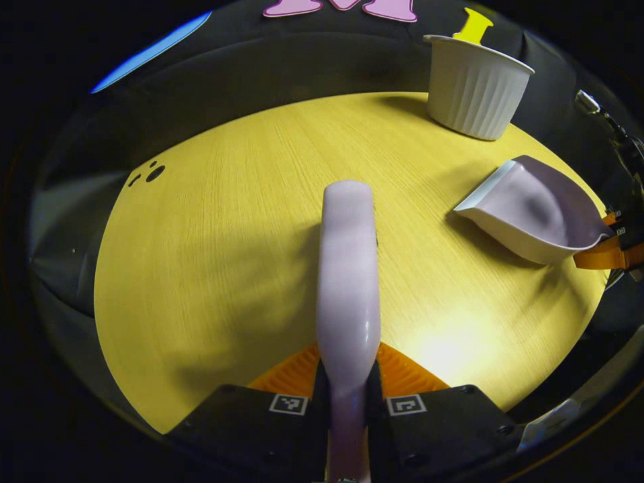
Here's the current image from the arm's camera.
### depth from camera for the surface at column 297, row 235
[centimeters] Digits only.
21.5

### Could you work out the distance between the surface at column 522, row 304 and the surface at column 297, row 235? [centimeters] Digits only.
25.6

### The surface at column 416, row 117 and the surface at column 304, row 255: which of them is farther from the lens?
surface at column 416, row 117

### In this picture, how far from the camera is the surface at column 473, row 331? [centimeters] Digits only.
14.1

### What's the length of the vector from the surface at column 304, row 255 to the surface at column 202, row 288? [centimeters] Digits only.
11.8

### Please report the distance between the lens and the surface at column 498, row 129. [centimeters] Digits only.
24.7

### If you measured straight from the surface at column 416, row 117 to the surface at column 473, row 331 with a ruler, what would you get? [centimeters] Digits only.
43.3

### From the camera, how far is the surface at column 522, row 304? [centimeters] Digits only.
14.0

